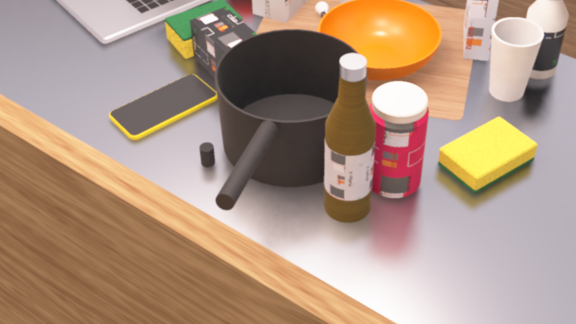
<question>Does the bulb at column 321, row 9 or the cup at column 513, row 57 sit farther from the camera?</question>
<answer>The bulb.</answer>
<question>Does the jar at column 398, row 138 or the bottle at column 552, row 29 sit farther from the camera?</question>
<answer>The bottle.</answer>
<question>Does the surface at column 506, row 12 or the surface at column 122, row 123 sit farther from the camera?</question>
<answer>The surface at column 506, row 12.</answer>
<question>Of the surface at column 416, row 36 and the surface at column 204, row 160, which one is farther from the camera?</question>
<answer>The surface at column 416, row 36.</answer>
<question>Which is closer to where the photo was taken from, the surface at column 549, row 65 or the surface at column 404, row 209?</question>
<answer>The surface at column 404, row 209.</answer>
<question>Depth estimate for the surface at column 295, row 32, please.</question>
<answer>1.24 m.</answer>
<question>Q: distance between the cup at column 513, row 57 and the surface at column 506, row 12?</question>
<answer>1.57 m.</answer>
